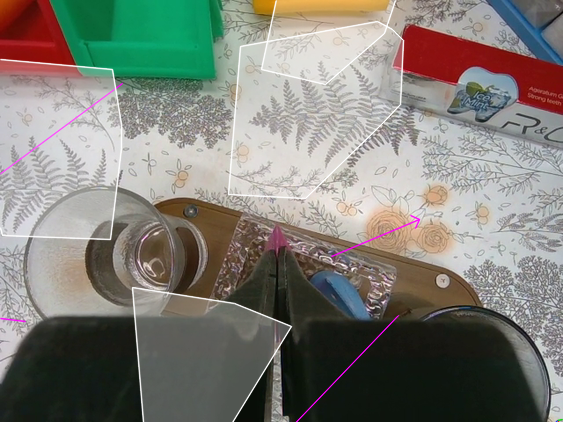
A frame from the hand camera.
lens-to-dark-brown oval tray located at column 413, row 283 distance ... 283 millimeters.
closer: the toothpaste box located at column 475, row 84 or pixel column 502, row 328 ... Pixel column 502, row 328.
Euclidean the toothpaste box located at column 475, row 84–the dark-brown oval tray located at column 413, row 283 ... 169 millimeters.
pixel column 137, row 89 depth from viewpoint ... 330 millimeters.
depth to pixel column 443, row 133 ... 320 millimeters.
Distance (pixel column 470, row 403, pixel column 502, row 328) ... 177 millimeters.
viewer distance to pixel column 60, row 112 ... 330 millimeters.
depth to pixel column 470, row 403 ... 30 millimeters.
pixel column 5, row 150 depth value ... 328 millimeters.
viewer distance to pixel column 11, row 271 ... 319 millimeters.
